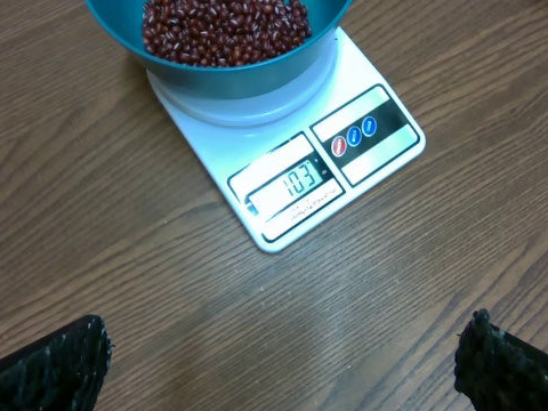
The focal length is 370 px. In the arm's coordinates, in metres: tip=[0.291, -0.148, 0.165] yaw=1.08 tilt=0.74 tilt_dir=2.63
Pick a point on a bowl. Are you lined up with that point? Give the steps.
Bowl: pixel (244, 81)
Where the gripper would land if it went straight down: (283, 322)
Offset right in the image ≈ -0.024 m
Offset up in the image ≈ 0.134 m
Image right, in the arm's axes = (cos(yaw), sin(yaw)) = (cos(1.08), sin(1.08)) = (0.471, 0.882)
Image up, in the arm's axes = (-sin(yaw), cos(yaw)) = (-0.882, 0.471)
Move = offset right · image right + offset up · image up = -0.024 · (0.471, 0.882) + 0.134 · (-0.882, 0.471) = (-0.129, 0.042) m
New position = tip + move = (0.291, -0.148) + (-0.129, 0.042) = (0.162, -0.106) m
Distance to move = √((-0.129)² + 0.042²) = 0.136 m
Lined up (within 0.02 m)? 0.136 ≥ 0.02, so no
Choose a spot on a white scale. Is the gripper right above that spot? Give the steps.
White scale: pixel (297, 146)
Where the gripper would land if it went straight down: (283, 322)
Offset right in the image ≈ 0.009 m
Offset up in the image ≈ 0.123 m
Image right, in the arm's axes = (cos(yaw), sin(yaw)) = (cos(1.08), sin(1.08)) = (0.471, 0.882)
Image up, in the arm's axes = (-sin(yaw), cos(yaw)) = (-0.882, 0.471)
Move = offset right · image right + offset up · image up = 0.009 · (0.471, 0.882) + 0.123 · (-0.882, 0.471) = (-0.104, 0.066) m
New position = tip + move = (0.291, -0.148) + (-0.104, 0.066) = (0.187, -0.082) m
Distance to move = √((-0.104)² + 0.066²) = 0.123 m
Lined up (within 0.02 m)? 0.123 ≥ 0.02, so no
